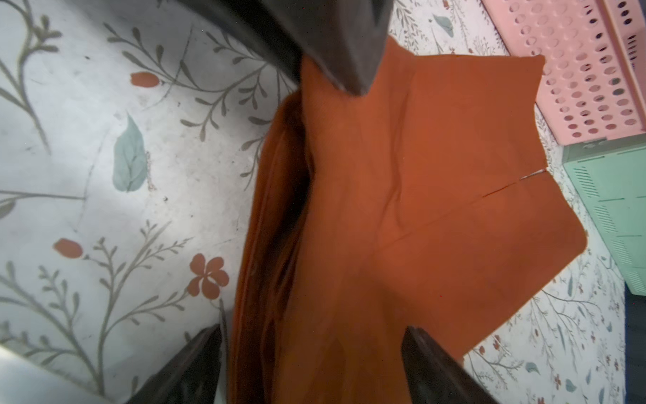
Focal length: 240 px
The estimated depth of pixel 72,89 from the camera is 4 in.
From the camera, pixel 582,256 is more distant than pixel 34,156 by 11 in.
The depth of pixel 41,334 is 3 in.
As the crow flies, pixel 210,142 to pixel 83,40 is 2 in.
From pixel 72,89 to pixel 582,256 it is 22 in.
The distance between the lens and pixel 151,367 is 4 in.
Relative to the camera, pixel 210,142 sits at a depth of 4 in.
